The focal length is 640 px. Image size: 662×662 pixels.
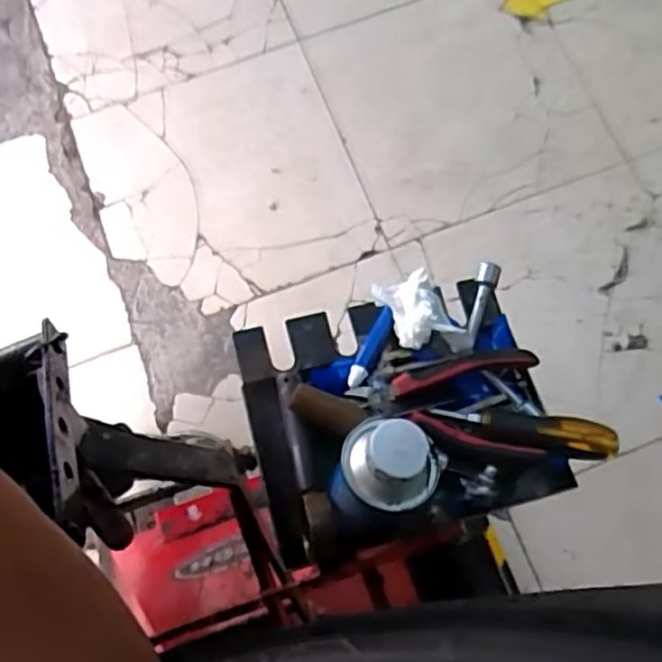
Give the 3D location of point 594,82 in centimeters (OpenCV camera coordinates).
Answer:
(66.2, -62.3, 161.1)

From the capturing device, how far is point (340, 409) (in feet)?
1.603

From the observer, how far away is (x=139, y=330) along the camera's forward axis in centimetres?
143.1

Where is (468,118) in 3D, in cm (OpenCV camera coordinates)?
(34.2, -52.8, 159.6)

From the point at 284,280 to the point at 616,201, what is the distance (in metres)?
0.797

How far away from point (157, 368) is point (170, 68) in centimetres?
72.4

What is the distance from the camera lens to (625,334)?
1.412 m

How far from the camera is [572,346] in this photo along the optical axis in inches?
55.78

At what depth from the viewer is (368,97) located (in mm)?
1566

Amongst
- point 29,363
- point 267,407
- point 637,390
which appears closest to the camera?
point 29,363

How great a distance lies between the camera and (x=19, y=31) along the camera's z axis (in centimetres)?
154.3

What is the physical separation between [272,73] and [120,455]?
4.196ft

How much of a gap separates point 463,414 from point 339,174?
109.1 cm

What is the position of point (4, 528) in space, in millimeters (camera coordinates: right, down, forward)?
(-135, 82, 265)

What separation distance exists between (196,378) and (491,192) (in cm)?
81.8

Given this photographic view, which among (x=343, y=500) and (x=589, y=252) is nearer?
(x=343, y=500)

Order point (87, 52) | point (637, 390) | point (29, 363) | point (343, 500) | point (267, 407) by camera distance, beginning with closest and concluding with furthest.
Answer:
point (29, 363) < point (343, 500) < point (267, 407) < point (637, 390) < point (87, 52)

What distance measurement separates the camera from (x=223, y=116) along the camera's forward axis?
1.528m

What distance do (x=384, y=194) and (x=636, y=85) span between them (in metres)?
0.700

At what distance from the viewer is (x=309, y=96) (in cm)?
152.9

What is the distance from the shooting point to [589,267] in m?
1.451

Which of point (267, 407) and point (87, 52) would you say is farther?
point (87, 52)

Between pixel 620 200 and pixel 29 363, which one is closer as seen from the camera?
pixel 29 363
